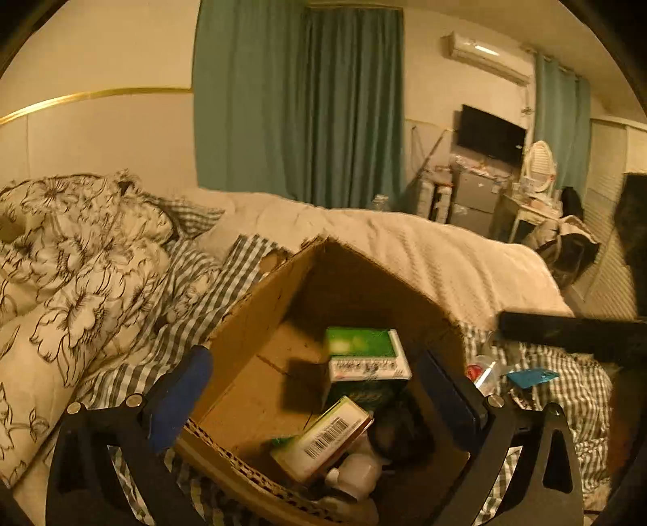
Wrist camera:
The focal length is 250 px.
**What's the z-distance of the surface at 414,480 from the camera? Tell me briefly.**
The surface at 414,480 is at a depth of 16.8 cm.

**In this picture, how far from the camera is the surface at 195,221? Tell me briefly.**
The distance between the lens and the surface at 195,221 is 59.2 cm.

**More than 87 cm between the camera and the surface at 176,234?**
No

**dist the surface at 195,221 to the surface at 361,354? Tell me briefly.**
Taking depth into account, the surface at 195,221 and the surface at 361,354 are 54.4 cm apart.

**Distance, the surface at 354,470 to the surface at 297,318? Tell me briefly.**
Measured in 3D, the distance from the surface at 354,470 to the surface at 297,318 is 23.6 cm.

